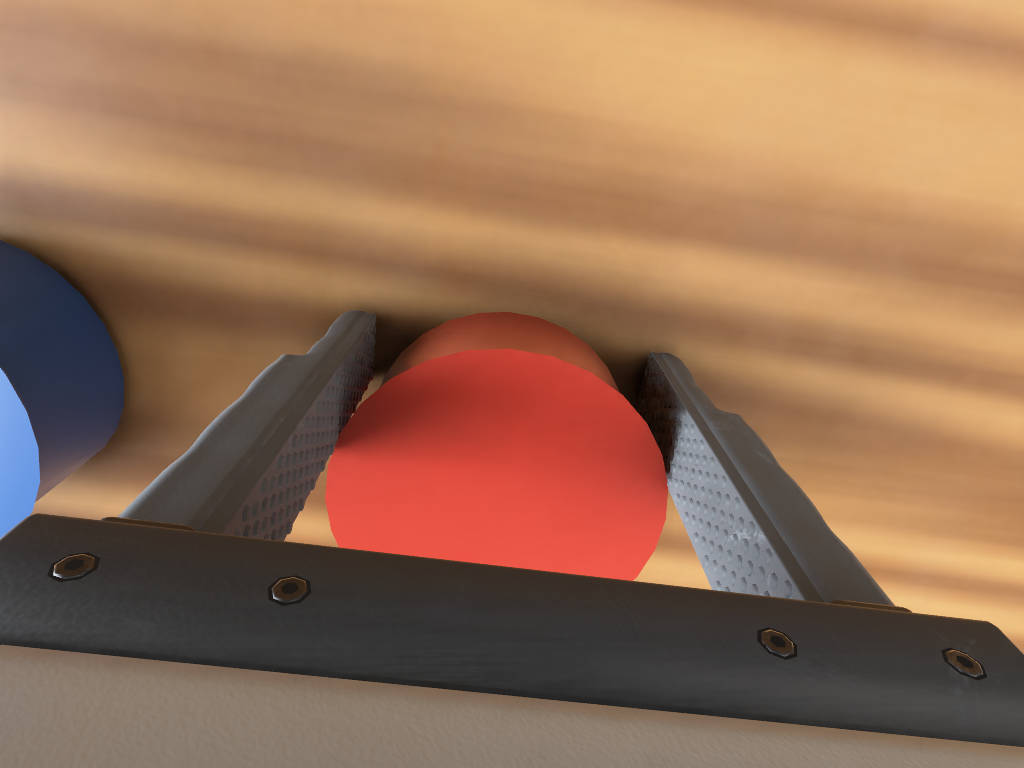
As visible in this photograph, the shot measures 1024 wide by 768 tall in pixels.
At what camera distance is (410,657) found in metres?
0.063

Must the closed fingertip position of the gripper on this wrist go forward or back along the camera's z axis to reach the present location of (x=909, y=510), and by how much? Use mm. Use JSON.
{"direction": "forward", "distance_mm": 26}

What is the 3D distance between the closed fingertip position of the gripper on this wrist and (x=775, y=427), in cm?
10.0

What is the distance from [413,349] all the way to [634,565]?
9.5 cm

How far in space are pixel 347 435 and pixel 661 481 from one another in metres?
0.088

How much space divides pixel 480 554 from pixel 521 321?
0.239 ft

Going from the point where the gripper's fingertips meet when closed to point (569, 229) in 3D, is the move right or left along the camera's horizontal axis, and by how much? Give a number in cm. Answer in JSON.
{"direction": "right", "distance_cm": 1.9}

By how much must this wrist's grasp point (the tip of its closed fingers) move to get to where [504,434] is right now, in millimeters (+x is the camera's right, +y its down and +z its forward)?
(-1, 20, -45)

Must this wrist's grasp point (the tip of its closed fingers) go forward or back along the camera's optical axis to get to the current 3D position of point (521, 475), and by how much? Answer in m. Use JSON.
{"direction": "back", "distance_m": 0.040}

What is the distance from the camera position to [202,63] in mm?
172

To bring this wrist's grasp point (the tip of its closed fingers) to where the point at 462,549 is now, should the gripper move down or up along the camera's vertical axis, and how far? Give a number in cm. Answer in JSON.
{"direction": "down", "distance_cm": 5.6}

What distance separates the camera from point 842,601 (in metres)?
0.096

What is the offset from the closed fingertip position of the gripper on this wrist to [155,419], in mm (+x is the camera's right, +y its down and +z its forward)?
(-128, 19, 8)

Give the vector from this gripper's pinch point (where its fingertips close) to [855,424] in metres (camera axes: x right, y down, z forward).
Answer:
(0.126, 0.021, 0.011)

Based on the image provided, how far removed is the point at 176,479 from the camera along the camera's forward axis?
4.02 inches

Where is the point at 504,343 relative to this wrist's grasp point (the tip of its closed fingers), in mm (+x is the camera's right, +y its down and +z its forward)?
(-1, -5, -39)

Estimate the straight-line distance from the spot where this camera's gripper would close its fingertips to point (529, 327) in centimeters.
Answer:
2.5

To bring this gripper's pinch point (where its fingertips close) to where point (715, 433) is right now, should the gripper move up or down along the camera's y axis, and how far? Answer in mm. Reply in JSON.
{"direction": "down", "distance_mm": 19}

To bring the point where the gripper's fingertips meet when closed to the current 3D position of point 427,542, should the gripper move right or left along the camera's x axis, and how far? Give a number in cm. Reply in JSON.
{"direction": "left", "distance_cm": 2.4}

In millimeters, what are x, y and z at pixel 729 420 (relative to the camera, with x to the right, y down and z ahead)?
(58, 10, 160)
